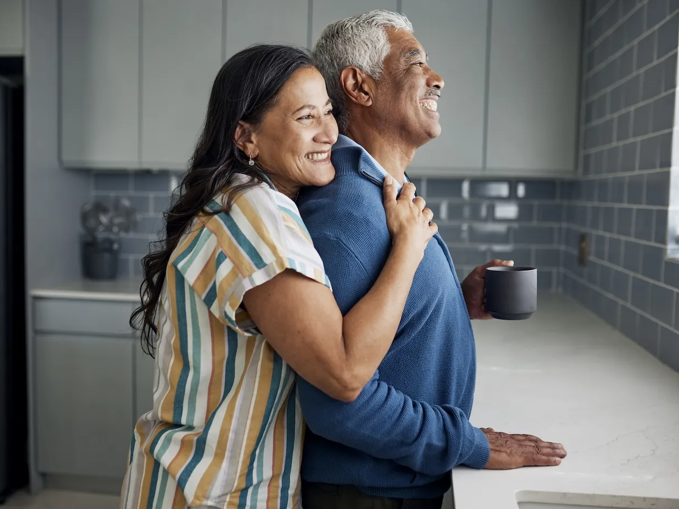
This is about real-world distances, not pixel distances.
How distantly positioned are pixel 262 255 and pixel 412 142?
1.73 feet

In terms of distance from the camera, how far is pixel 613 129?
2.26 metres

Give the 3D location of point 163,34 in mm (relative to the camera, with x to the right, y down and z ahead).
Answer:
(-801, -1006, 2915)

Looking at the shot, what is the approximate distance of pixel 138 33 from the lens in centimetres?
293

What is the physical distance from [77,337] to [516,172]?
2.06 metres

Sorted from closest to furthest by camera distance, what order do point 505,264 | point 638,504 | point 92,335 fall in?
point 638,504 → point 505,264 → point 92,335

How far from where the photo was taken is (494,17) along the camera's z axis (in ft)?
9.13

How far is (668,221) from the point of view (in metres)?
1.71

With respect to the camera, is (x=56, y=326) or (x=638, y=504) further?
(x=56, y=326)

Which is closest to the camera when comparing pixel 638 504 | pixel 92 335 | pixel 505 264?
pixel 638 504

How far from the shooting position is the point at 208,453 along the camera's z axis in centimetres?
98

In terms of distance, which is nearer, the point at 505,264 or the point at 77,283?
the point at 505,264

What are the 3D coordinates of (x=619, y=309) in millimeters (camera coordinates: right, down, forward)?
(919, 180, 2098)

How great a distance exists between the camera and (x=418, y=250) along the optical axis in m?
0.98

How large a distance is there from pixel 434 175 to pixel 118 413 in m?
1.77

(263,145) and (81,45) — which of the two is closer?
(263,145)

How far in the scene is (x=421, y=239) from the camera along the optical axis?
100 centimetres

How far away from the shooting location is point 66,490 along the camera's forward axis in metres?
2.93

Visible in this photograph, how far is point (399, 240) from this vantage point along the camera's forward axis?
3.22ft

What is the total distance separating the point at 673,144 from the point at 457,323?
1002 millimetres

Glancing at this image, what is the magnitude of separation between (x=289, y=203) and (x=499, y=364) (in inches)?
36.1

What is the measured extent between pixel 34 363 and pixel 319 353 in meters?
2.39

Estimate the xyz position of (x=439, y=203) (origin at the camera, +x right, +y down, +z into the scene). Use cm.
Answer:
(49, -25, 316)
